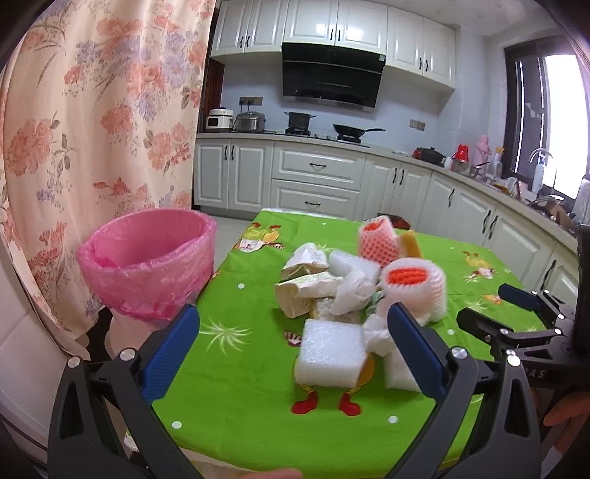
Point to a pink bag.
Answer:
[146, 258]

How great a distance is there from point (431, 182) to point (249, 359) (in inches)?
74.90

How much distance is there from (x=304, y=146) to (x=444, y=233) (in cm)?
124.4

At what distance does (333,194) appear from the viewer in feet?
5.986

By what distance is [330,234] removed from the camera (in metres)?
0.553

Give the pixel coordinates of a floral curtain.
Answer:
[92, 129]

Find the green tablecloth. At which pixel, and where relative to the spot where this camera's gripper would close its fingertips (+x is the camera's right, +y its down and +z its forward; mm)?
(257,386), offset (-39, 121, 79)

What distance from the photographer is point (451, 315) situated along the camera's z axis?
1.033 ft

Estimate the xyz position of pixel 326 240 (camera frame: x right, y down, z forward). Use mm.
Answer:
(76, -6, 523)

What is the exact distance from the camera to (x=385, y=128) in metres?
1.958

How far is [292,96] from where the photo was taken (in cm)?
191.4

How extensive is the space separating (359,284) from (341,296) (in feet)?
0.088

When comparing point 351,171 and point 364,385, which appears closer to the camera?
point 364,385

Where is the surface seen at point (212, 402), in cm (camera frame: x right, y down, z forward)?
(-8.5, 16.6, 18.2)

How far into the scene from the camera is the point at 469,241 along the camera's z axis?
1.016 metres

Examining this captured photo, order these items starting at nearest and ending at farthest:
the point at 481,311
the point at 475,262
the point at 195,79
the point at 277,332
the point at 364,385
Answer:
the point at 364,385
the point at 277,332
the point at 481,311
the point at 475,262
the point at 195,79

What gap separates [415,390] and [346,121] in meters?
2.307

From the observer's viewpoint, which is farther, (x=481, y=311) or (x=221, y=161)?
(x=221, y=161)

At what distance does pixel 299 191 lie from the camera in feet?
6.112

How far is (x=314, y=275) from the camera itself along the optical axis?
0.337 m
